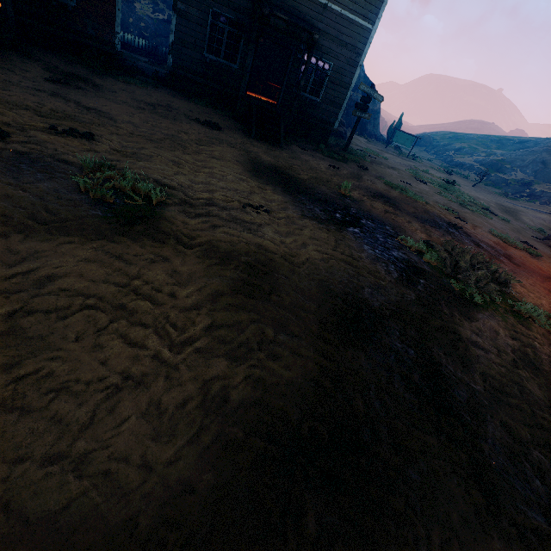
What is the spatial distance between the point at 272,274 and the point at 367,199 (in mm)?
6131

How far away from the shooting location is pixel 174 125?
8.04 m

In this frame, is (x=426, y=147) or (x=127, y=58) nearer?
(x=127, y=58)

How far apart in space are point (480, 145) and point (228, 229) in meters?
69.3

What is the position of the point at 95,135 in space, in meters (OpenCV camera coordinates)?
(-3.47, -2.69, 5.30)

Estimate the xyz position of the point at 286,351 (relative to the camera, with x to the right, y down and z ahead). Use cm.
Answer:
(10, 70, 254)

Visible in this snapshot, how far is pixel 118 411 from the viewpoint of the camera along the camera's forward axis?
172cm

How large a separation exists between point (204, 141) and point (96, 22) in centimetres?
730

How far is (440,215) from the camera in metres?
10.2

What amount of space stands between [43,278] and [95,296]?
46 cm

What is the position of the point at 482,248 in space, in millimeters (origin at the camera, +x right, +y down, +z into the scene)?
(6253, -819, 8320)

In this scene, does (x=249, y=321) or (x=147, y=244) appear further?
(x=147, y=244)

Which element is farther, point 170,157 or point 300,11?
point 300,11

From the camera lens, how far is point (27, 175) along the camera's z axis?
3377 mm

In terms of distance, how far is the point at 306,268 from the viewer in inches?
149

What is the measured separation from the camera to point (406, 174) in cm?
1738

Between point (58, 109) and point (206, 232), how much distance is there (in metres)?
5.12

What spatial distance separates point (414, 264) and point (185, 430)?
4.82 metres

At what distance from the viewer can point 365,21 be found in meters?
11.6

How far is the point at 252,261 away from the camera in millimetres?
3461

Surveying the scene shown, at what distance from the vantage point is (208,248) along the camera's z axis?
3.38 m

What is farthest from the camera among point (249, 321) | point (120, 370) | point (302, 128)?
point (302, 128)

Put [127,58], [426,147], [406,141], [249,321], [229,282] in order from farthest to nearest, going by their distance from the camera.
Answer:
1. [426,147]
2. [406,141]
3. [127,58]
4. [229,282]
5. [249,321]
